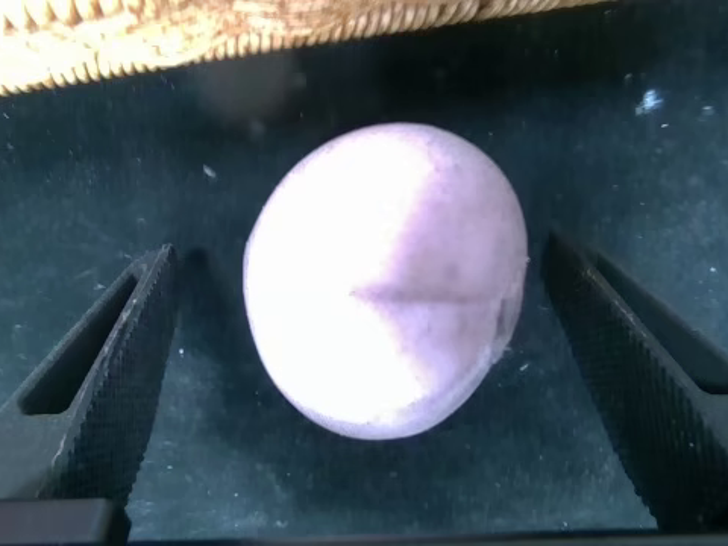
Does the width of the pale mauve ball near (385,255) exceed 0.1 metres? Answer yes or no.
No

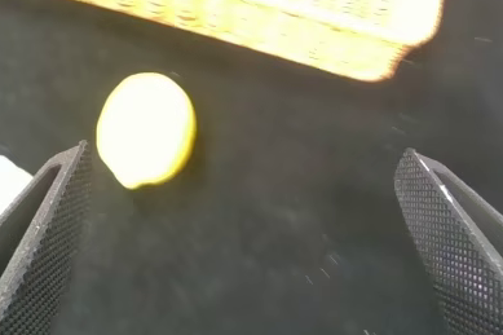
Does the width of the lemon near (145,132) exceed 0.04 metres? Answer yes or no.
Yes

